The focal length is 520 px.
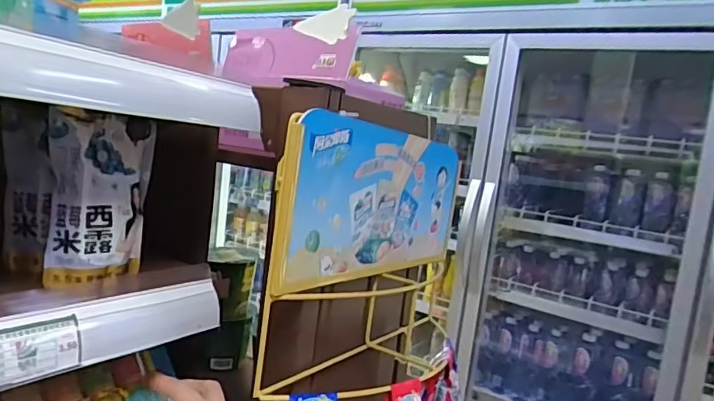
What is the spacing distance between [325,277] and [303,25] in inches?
11.13

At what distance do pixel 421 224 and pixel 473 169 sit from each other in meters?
1.060

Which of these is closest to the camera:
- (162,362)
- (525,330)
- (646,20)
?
(162,362)

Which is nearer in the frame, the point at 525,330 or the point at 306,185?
the point at 306,185

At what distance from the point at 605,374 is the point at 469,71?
1054 millimetres

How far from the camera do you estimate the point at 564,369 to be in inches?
65.71

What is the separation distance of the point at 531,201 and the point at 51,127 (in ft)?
5.265

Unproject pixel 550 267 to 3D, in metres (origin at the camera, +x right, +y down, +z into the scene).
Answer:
(0.632, 0.220, 1.695)

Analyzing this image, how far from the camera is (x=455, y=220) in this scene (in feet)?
5.425

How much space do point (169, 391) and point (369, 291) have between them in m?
0.221

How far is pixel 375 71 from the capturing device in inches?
76.06

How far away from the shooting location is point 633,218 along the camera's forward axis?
1583mm

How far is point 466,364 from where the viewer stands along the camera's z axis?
166.1 centimetres

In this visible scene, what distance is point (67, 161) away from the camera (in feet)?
1.260

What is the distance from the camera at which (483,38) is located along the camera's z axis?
65.55 inches

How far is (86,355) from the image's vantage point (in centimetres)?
35.8

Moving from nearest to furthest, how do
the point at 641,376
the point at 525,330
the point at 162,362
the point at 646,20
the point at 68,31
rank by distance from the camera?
the point at 162,362 → the point at 68,31 → the point at 646,20 → the point at 641,376 → the point at 525,330

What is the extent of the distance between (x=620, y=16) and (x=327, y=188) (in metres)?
1.301

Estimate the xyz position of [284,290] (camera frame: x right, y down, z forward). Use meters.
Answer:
(-0.059, 0.073, 0.417)

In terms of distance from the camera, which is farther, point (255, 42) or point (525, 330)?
point (525, 330)

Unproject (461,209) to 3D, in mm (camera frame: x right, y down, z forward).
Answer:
(329, 28, 1624)

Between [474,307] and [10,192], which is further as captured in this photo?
[474,307]

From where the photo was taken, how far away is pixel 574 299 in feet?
5.288
